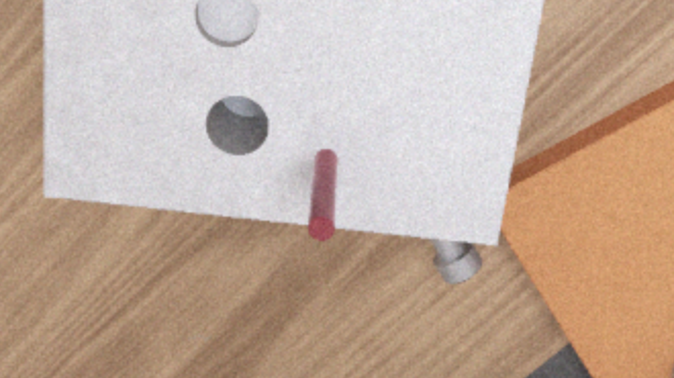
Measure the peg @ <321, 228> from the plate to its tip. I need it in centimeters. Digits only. 3.5
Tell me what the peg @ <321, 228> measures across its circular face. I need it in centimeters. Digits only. 0.5
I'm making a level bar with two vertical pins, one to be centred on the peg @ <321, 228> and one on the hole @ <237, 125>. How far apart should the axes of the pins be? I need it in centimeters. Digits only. 2.1
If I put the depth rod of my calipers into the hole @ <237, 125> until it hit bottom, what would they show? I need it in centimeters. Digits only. 2.6
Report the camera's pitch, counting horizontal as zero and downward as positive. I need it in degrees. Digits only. 66
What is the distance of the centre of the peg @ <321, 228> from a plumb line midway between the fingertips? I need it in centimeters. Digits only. 0.3
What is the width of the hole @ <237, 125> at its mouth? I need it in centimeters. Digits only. 1.4
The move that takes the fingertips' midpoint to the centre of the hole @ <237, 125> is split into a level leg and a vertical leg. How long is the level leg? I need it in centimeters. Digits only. 1.9
